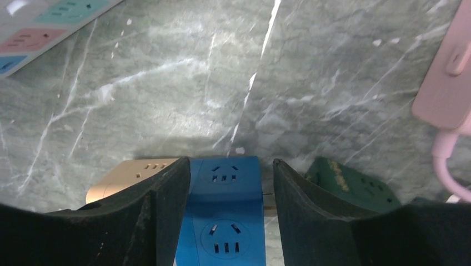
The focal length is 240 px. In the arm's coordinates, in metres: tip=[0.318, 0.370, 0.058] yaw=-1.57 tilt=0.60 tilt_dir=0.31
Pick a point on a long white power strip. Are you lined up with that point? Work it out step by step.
Long white power strip: pixel (38, 21)
Going straight down, the gripper lands at: (244, 138)
Offset right in the image ≈ -0.118 m
Offset up in the image ≈ 0.083 m
Image right, in the arm's axes = (cos(yaw), sin(yaw)) = (cos(-1.57), sin(-1.57)) = (0.001, -1.000)
Image up, in the arm's axes = (-sin(yaw), cos(yaw)) = (1.000, 0.001)
Move = offset right · image right + offset up · image up = -0.118 · (0.001, -1.000) + 0.083 · (1.000, 0.001) = (0.083, 0.118) m
Target = tip + move = (0.318, 0.370) + (0.083, 0.118) = (0.401, 0.488) m
Length of the move = √(0.083² + 0.118²) = 0.144 m
Lined up (within 0.02 m)? 0.144 ≥ 0.02, so no
